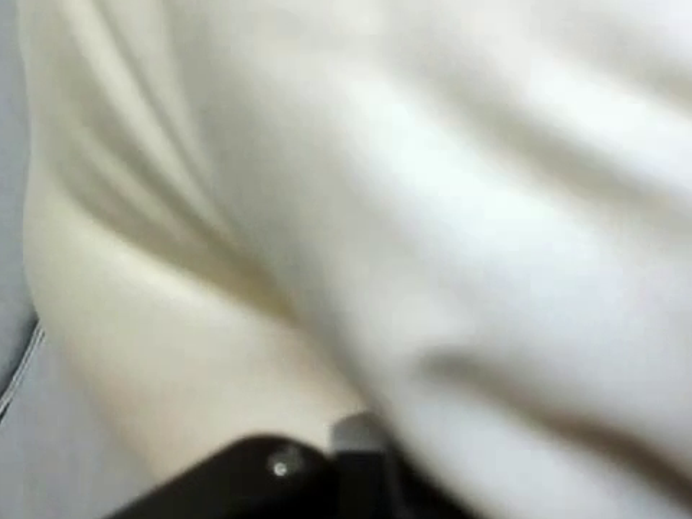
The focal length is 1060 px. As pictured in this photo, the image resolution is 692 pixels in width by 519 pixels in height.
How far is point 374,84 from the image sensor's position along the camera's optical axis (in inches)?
4.48

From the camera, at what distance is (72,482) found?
1.419ft

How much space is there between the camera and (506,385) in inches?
4.13

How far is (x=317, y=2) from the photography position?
0.388 feet

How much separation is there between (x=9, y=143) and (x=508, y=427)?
37.8 centimetres

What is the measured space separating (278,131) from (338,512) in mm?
44

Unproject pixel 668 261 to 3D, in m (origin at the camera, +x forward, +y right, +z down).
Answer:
(0.100, 0.029, 0.000)

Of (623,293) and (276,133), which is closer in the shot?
(623,293)

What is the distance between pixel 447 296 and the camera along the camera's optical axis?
106 millimetres

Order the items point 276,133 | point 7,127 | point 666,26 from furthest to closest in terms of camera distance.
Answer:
point 7,127
point 276,133
point 666,26

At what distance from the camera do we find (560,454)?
10.4cm

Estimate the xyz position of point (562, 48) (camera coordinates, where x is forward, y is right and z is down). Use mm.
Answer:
(104, 20, -20)

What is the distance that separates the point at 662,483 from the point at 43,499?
1.286 feet

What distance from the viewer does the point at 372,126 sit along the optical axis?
11.3 centimetres

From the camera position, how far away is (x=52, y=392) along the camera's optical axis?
1.434ft

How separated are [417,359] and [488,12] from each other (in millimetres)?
35

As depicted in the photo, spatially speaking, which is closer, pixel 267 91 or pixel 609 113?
pixel 609 113

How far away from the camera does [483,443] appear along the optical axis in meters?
0.106

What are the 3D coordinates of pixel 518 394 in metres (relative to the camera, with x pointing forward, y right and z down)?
(0.105, 0.017, 0.013)

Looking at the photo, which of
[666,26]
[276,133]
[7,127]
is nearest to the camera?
[666,26]

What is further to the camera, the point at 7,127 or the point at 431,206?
the point at 7,127

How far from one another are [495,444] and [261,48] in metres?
0.052
